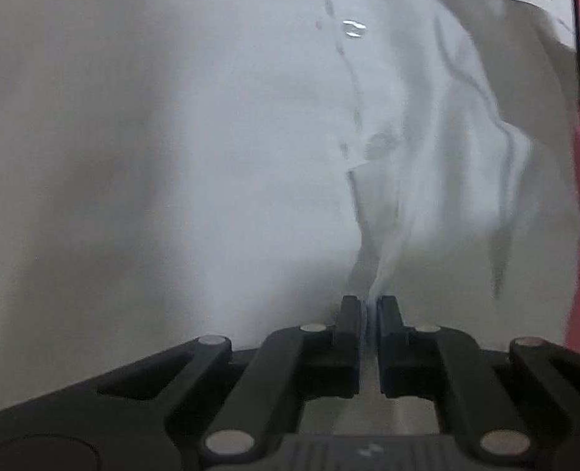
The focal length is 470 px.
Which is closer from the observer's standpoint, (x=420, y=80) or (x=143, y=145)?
(x=143, y=145)

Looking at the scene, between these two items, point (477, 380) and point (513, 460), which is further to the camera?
point (477, 380)

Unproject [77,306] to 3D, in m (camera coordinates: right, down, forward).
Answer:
(-0.060, 0.021, 0.119)

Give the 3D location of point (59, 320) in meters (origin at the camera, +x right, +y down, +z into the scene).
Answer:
(-0.064, 0.024, 0.115)

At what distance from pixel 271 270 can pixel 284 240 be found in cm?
1.2

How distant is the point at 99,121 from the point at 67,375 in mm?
76

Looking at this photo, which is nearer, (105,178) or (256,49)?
(105,178)

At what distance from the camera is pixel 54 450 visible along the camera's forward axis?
0.058 metres

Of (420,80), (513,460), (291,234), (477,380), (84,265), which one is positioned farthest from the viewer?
(420,80)

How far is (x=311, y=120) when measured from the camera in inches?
7.01

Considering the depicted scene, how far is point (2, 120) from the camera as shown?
11.9 cm

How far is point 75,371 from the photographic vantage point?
0.114m

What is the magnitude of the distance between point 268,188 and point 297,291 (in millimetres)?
37

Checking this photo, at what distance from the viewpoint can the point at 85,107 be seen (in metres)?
0.134

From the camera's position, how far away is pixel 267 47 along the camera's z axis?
17.4 cm

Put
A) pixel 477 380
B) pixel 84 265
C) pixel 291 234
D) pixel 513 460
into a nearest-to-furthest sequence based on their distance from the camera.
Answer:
pixel 513 460 < pixel 477 380 < pixel 84 265 < pixel 291 234

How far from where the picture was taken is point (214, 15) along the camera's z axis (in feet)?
0.537

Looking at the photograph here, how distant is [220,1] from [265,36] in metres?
0.024

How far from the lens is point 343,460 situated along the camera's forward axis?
0.189 feet

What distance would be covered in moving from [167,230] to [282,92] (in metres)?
0.073

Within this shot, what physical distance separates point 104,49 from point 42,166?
46 millimetres

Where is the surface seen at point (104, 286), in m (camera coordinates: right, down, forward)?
(-0.053, 0.015, 0.125)

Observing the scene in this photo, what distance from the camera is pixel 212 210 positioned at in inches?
5.84
